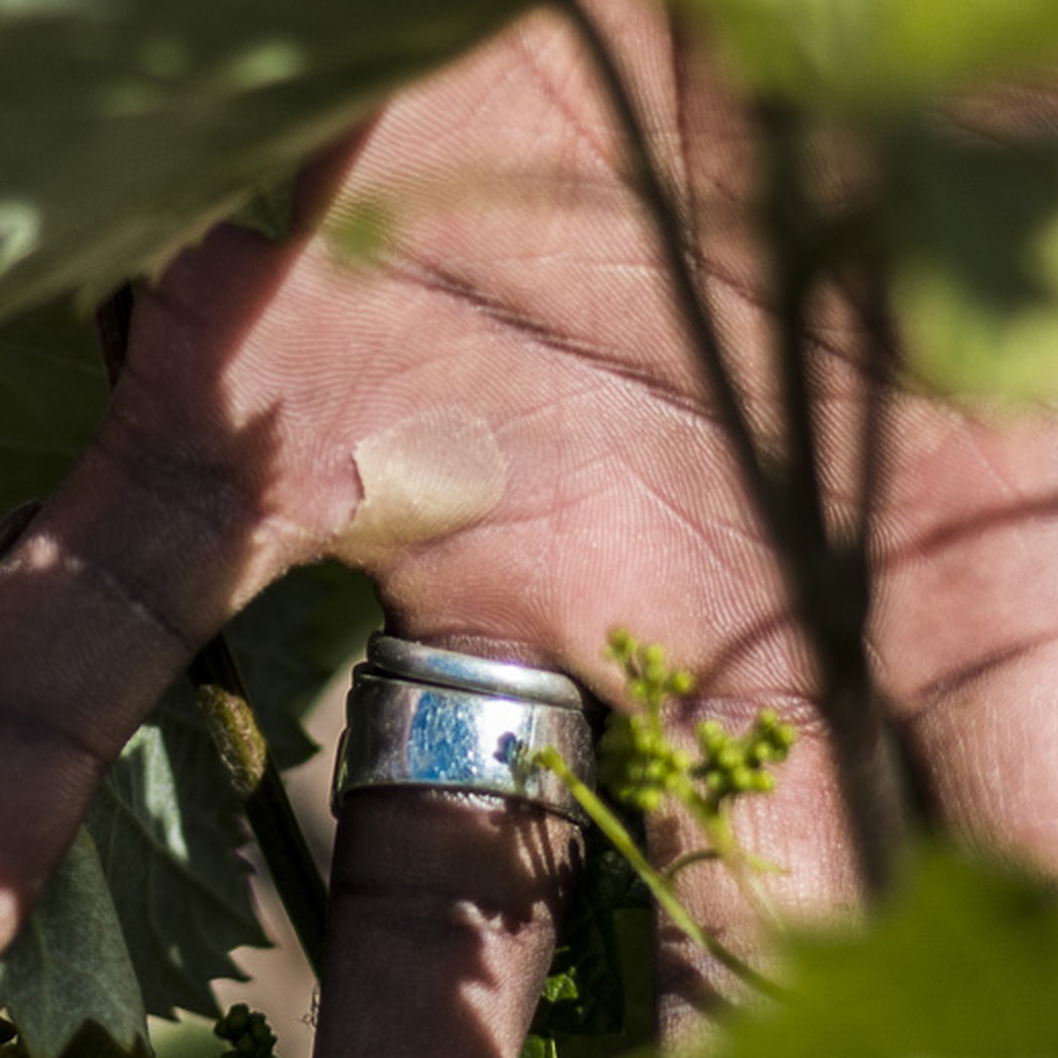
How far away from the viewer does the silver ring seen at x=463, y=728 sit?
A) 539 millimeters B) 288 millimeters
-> B
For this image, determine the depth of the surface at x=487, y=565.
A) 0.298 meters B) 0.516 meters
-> A
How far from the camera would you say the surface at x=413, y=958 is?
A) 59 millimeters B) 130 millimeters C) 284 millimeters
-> C
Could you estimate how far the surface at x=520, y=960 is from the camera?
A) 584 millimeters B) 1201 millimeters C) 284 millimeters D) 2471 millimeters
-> C
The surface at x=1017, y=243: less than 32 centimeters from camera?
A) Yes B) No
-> A
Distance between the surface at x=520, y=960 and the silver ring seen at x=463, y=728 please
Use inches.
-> 0.9 inches
